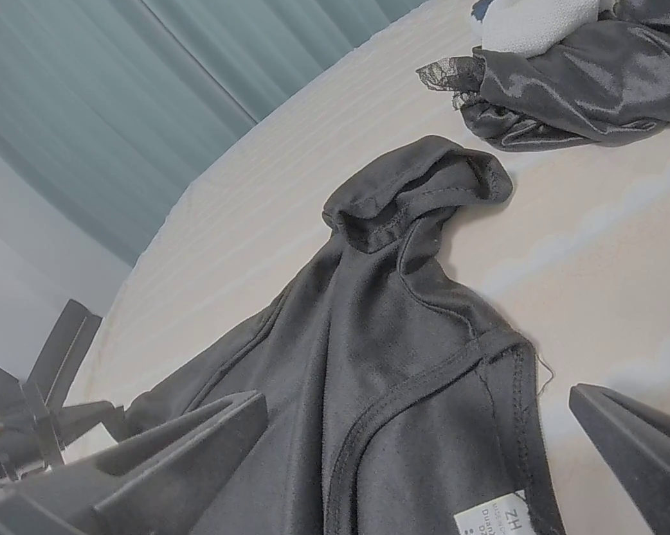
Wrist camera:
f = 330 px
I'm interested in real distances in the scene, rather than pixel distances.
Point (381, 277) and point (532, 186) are 11.1cm apart.
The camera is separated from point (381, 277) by 20.8cm.
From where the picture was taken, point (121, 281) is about 238.4cm away.
